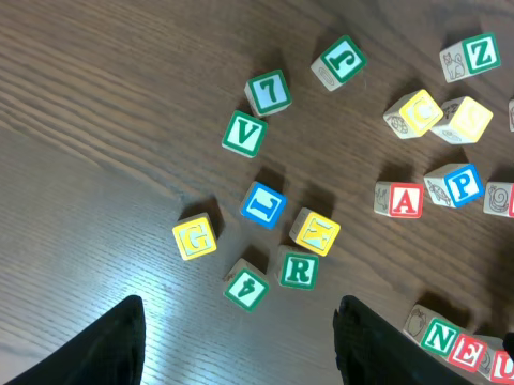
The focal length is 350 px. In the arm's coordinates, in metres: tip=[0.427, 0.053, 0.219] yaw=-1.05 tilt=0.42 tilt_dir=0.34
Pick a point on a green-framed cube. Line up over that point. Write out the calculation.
Green-framed cube: at (247, 128)
Spot straight below the gripper: (216, 217)
Error right in the image ≈ 0.025 m
Error up in the image ≈ 0.078 m
Image right, in the arm's axes = (cos(yaw), sin(yaw)) = (cos(-1.05), sin(-1.05)) = (0.498, -0.867)
Image up, in the arm's axes = (-sin(yaw), cos(yaw)) = (0.867, 0.498)
Move = error right * image right + error up * image up = 0.025 * (0.498, -0.867) + 0.078 * (0.867, 0.498) = (0.080, 0.017) m
Goal = tip + move = (0.427, 0.053) + (0.080, 0.017) = (0.507, 0.070) m
Length of the move = sqrt(0.080^2 + 0.017^2) = 0.082 m
Already lined up (within 0.02 m)? 0.082 >= 0.02, so no
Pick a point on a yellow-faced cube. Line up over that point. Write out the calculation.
Yellow-faced cube: at (193, 230)
Spot straight below the gripper: (216, 217)
Error right in the image ≈ -0.020 m
Error up in the image ≈ -0.006 m
Image right, in the arm's axes = (cos(yaw), sin(yaw)) = (cos(-1.05), sin(-1.05)) = (0.498, -0.867)
Image up, in the arm's axes = (-sin(yaw), cos(yaw)) = (0.867, 0.498)
Move = error right * image right + error up * image up = -0.020 * (0.498, -0.867) + (-0.006) * (0.867, 0.498) = (-0.015, 0.014) m
Goal = tip + move = (0.427, 0.053) + (-0.015, 0.014) = (0.412, 0.067) m
Length of the move = sqrt((-0.015)^2 + 0.014^2) = 0.021 m
Already lined up (within 0.02 m)? 0.021 >= 0.02, so no
